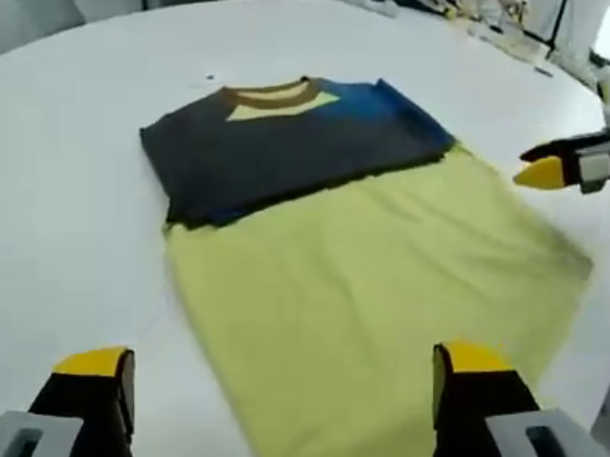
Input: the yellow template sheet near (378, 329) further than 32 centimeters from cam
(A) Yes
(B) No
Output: B
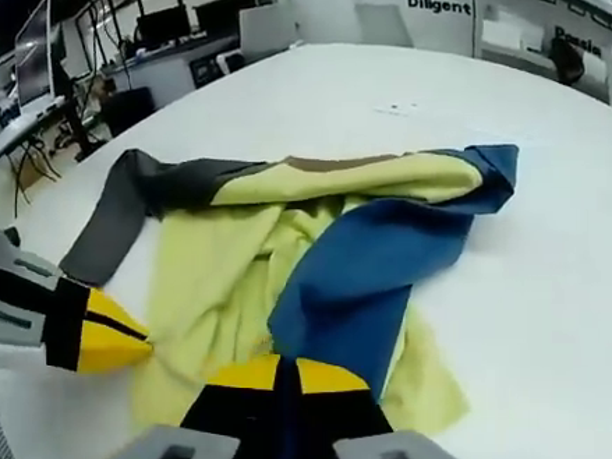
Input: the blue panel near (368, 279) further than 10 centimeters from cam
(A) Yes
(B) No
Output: A
